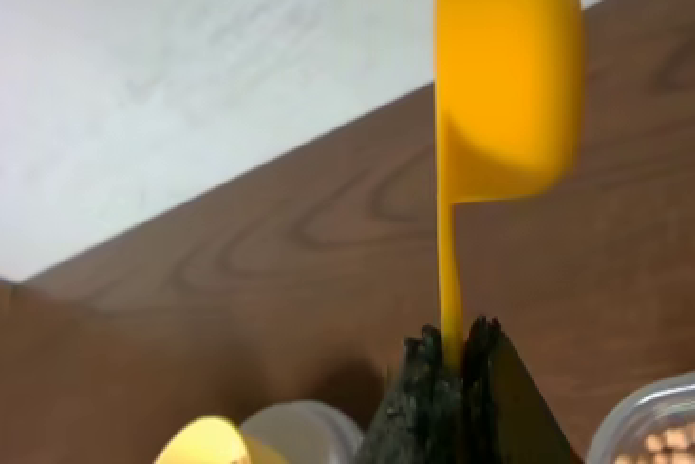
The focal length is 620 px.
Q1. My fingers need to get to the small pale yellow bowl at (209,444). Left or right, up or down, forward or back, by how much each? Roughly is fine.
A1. 5 inches left / 9 inches down / 7 inches forward.

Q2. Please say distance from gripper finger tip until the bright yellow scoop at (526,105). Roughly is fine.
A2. 2 inches.

